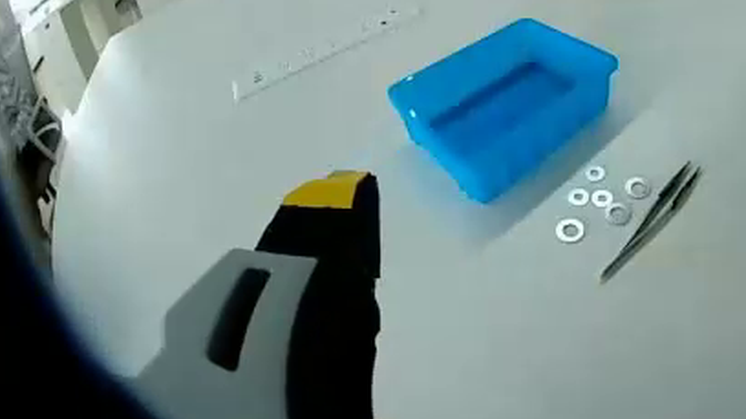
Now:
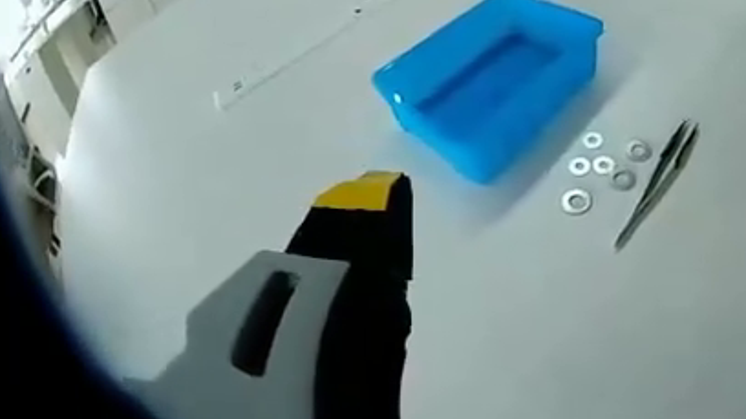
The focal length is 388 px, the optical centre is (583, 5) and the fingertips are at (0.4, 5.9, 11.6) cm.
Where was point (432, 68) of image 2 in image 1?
[448, 87]
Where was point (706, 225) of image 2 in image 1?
[696, 266]
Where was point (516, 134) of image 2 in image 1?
[521, 159]
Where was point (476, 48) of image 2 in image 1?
[493, 72]
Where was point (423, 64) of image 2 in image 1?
[440, 83]
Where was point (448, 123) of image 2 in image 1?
[457, 141]
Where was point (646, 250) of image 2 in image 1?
[637, 282]
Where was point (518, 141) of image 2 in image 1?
[522, 166]
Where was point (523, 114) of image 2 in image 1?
[531, 140]
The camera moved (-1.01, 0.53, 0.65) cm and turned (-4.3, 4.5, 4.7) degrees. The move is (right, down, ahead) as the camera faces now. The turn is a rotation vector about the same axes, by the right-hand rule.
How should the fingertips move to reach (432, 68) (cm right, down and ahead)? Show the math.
Match in image 1: (448, 87)
Lens distortion: too large to triangulate
Estimated depth ≈ 32.0 cm
Right of the camera ≈ -13.3 cm
Down from the camera ≈ 5.6 cm
Offset = (right, down, depth) - fingertips = (-13.3, 5.6, 32.0) - (0.4, 5.9, 11.6) = (-13.7, -0.3, 20.4) cm
If I closed now, would that point be between the fingertips? no
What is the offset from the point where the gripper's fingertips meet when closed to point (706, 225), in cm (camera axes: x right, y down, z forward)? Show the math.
Match in image 1: (696, 266)
Lens distortion: too large to triangulate
Estimated depth ≈ 21.5 cm
Right of the camera ≈ 8.1 cm
Down from the camera ≈ 14.5 cm
Offset = (right, down, depth) - fingertips = (8.1, 14.5, 21.5) - (0.4, 5.9, 11.6) = (7.7, 8.6, 9.9) cm
If I closed now, would that point be between the fingertips? no
